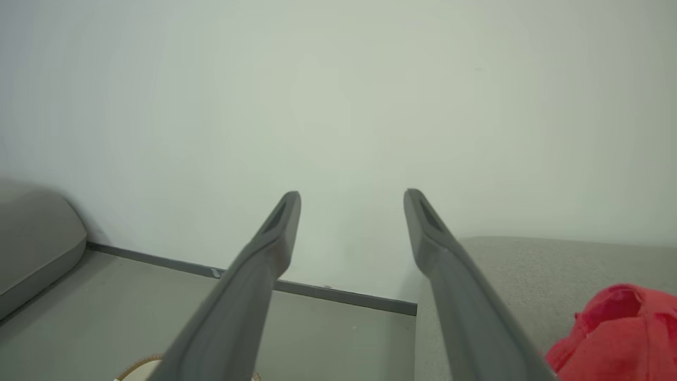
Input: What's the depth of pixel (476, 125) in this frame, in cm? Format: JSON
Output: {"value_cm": 39.0}
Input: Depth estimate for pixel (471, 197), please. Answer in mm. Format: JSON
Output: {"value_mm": 450}
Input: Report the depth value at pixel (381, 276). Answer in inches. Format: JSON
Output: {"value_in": 24.5}
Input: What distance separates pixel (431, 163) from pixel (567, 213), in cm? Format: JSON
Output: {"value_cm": 23.0}
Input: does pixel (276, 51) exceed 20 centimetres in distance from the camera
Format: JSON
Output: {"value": true}
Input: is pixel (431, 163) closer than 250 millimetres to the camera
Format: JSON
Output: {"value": false}
